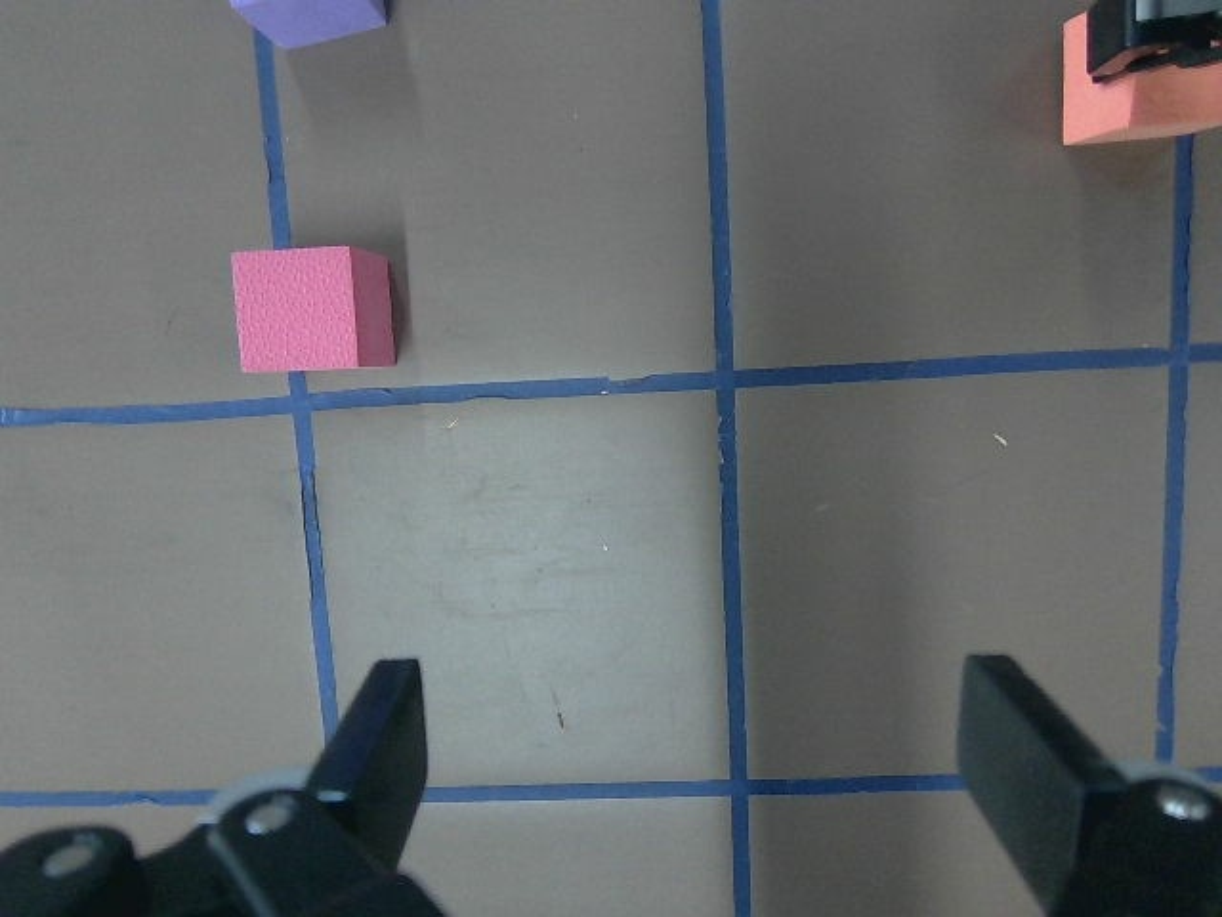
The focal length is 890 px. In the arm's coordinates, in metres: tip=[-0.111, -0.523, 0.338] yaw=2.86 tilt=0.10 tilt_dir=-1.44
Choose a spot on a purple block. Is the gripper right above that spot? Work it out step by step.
Purple block: at (294, 33)
Spot straight below the gripper: (686, 454)
Offset right in the image ≈ -0.201 m
Offset up in the image ≈ 0.225 m
Image right, in the arm's axes = (cos(yaw), sin(yaw)) = (cos(2.86), sin(2.86)) = (-0.961, 0.278)
Image up, in the arm's axes = (-sin(yaw), cos(yaw)) = (-0.278, -0.961)
Move = offset right × image right + offset up × image up = -0.201 × (-0.961, 0.278) + 0.225 × (-0.278, -0.961) = (0.131, -0.272) m
New position = tip + move = (-0.111, -0.523) + (0.131, -0.272) = (0.020, -0.795) m
Distance to move = √(0.131² + (-0.272)²) = 0.302 m
Lined up (within 0.02 m)? 0.302 ≥ 0.02, so no
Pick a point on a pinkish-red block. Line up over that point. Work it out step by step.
Pinkish-red block: at (312, 304)
Spot straight below the gripper: (686, 454)
Offset right in the image ≈ -0.184 m
Offset up in the image ≈ 0.083 m
Image right, in the arm's axes = (cos(yaw), sin(yaw)) = (cos(2.86), sin(2.86)) = (-0.961, 0.278)
Image up, in the arm's axes = (-sin(yaw), cos(yaw)) = (-0.278, -0.961)
Move = offset right × image right + offset up × image up = -0.184 × (-0.961, 0.278) + 0.083 × (-0.278, -0.961) = (0.154, -0.131) m
New position = tip + move = (-0.111, -0.523) + (0.154, -0.131) = (0.043, -0.654) m
Distance to move = √(0.154² + (-0.131)²) = 0.202 m
Already lined up (within 0.02 m)? 0.202 ≥ 0.02, so no
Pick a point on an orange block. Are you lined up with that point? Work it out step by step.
Orange block: at (1169, 100)
Spot straight below the gripper: (686, 454)
Offset right in the image ≈ 0.218 m
Offset up in the image ≈ 0.165 m
Image right, in the arm's axes = (cos(yaw), sin(yaw)) = (cos(2.86), sin(2.86)) = (-0.961, 0.278)
Image up, in the arm's axes = (-sin(yaw), cos(yaw)) = (-0.278, -0.961)
Move = offset right × image right + offset up × image up = 0.218 × (-0.961, 0.278) + 0.165 × (-0.278, -0.961) = (-0.255, -0.098) m
New position = tip + move = (-0.111, -0.523) + (-0.255, -0.098) = (-0.366, -0.621) m
Distance to move = √((-0.255)² + (-0.098)²) = 0.273 m
Lined up (within 0.02 m)? 0.273 ≥ 0.02, so no
